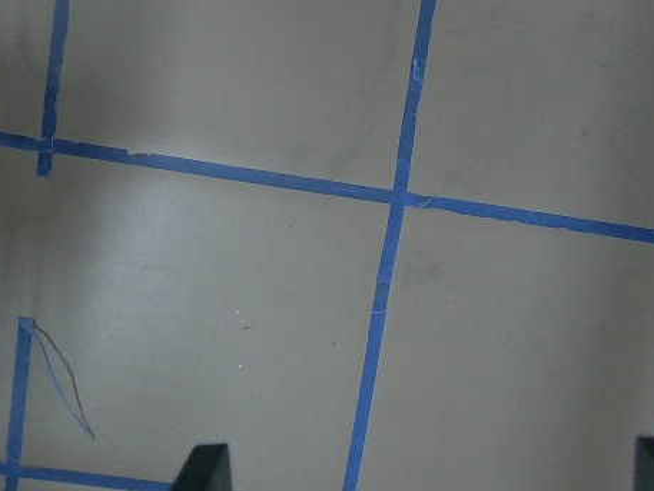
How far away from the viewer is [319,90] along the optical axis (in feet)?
1.509

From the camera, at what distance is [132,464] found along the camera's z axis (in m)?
0.508

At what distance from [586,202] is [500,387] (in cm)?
15.0

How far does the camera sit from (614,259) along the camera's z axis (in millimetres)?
473

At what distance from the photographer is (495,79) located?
45.5 cm

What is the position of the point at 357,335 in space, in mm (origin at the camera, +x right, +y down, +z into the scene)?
(22, 66, 488)

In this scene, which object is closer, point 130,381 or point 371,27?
point 371,27

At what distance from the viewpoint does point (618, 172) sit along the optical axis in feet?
1.518

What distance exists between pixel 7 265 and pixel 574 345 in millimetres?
411

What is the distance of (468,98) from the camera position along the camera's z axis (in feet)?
1.500

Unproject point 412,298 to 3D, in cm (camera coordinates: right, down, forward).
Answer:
(6.2, 3.8, 48.2)

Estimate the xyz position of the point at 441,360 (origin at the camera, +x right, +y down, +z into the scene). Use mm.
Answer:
(84, 84, 489)

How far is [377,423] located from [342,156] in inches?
7.81

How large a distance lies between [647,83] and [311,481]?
0.380 metres

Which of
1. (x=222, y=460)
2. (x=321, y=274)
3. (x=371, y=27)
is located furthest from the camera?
(x=321, y=274)

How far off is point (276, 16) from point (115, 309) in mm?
236

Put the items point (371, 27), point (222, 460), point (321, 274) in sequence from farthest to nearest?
point (321, 274) → point (371, 27) → point (222, 460)

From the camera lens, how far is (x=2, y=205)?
479 millimetres

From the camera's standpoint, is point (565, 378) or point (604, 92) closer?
point (604, 92)

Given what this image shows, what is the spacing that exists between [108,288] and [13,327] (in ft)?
0.239

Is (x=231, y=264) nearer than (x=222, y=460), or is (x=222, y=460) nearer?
(x=222, y=460)

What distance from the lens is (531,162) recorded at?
0.463 metres

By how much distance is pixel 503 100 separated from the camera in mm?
457
